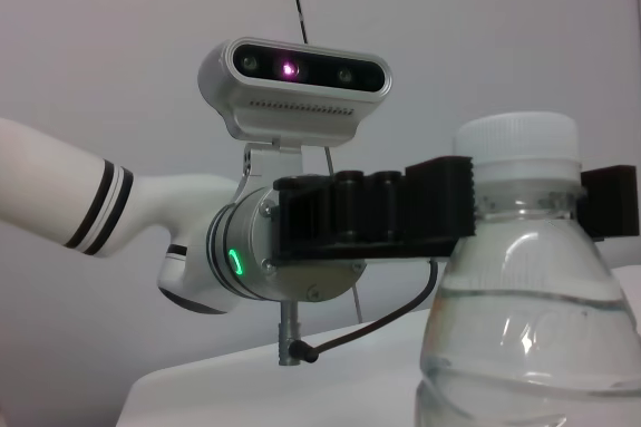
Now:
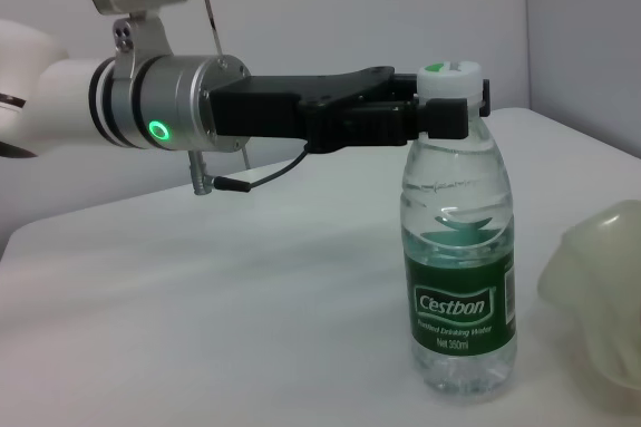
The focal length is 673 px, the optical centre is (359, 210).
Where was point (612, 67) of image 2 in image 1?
out of view
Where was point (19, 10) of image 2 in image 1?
[156, 176]
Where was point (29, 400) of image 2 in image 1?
out of view
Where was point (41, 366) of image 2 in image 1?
out of view
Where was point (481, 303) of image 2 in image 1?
out of view
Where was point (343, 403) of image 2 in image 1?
out of view
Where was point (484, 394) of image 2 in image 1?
out of view
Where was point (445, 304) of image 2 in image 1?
out of view
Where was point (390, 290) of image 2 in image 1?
out of view
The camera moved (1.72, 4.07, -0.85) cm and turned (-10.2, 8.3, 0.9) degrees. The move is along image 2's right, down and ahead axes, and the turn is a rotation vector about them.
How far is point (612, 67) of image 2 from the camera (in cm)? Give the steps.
Match in image 1: out of view, so can't triangulate
Depth ~ 65.9 cm
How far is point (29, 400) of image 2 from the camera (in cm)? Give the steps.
Match in image 1: out of view, so can't triangulate
Depth ~ 43.8 cm
